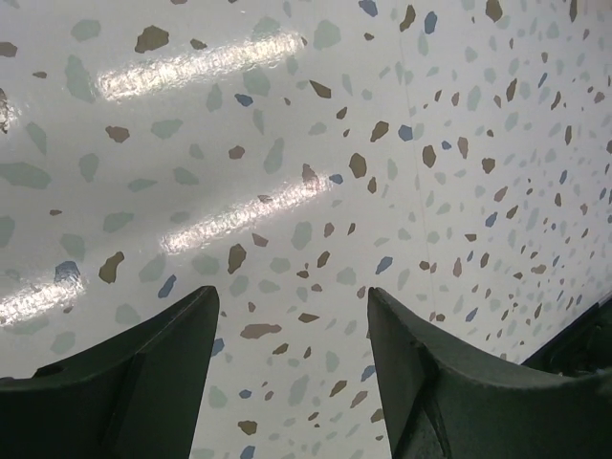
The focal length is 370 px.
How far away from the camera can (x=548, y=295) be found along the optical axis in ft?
1.51

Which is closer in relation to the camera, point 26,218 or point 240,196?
point 26,218

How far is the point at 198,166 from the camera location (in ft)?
0.72

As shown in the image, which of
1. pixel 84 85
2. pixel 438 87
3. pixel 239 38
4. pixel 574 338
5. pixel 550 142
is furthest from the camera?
pixel 574 338

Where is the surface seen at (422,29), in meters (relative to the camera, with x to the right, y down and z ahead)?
(0.081, -0.150, 0.273)

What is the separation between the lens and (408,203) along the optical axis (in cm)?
30.9

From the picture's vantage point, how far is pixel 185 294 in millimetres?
236

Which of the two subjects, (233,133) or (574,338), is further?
(574,338)

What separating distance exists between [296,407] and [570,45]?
424mm

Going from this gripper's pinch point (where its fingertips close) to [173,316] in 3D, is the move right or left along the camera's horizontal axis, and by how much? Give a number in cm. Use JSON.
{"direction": "left", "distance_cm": 3.2}

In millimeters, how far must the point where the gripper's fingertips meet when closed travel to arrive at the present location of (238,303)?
119

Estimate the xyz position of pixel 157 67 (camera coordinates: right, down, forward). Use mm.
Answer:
(-83, -89, 198)

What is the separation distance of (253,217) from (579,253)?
0.45m

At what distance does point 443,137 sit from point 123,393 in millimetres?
300

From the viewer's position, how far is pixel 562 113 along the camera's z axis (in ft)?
1.25

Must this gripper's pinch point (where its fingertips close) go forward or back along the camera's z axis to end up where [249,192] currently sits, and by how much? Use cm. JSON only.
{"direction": "forward", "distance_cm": 9.2}

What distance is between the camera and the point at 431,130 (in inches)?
11.88

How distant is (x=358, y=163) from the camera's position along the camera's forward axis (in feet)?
0.90

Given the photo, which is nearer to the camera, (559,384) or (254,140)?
(559,384)

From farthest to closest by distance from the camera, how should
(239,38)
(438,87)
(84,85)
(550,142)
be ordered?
(550,142), (438,87), (239,38), (84,85)

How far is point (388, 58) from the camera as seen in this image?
0.871 feet

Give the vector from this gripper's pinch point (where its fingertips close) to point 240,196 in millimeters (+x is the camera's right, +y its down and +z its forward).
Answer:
(-38, -47, 90)

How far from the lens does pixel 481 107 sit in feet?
1.06

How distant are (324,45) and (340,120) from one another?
0.159 ft

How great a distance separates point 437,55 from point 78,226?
27.3 centimetres

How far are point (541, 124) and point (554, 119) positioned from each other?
0.02 metres

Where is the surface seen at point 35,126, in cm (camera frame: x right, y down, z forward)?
(-13.5, -5.2, 18.0)
